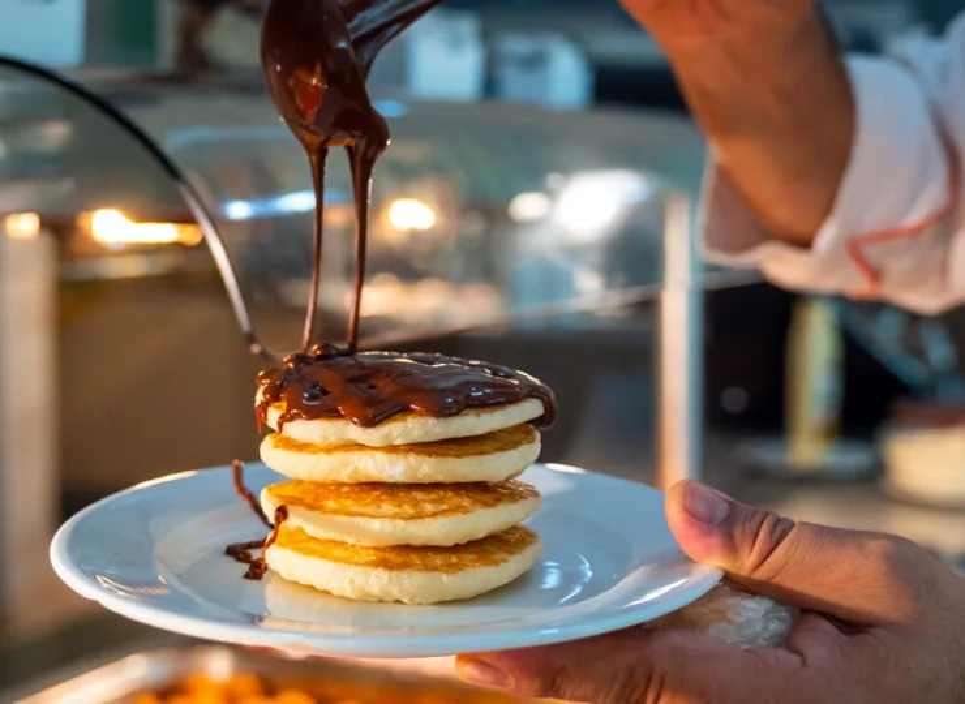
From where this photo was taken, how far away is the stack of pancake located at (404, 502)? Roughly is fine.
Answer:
49 cm
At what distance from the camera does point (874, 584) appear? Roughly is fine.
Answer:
49 cm
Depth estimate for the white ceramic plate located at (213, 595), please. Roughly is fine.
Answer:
47 cm
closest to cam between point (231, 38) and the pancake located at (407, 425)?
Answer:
the pancake located at (407, 425)
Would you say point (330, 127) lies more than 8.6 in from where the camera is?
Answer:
yes
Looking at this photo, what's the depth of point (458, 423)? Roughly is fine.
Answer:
48 cm
